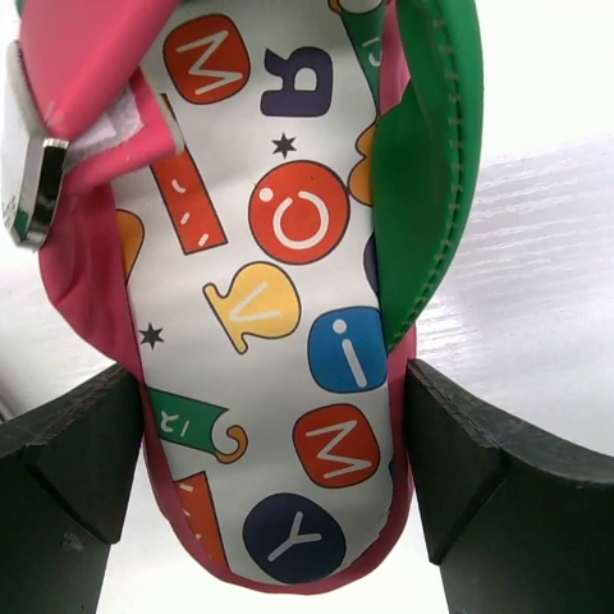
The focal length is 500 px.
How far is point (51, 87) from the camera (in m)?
0.08
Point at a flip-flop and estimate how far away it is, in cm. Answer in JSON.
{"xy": [257, 214], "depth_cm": 12.3}
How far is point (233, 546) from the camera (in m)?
0.13
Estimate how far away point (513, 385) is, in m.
0.19
